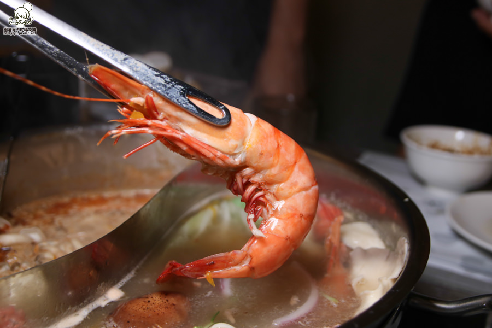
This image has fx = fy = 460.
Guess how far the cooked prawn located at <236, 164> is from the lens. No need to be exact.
24 centimeters
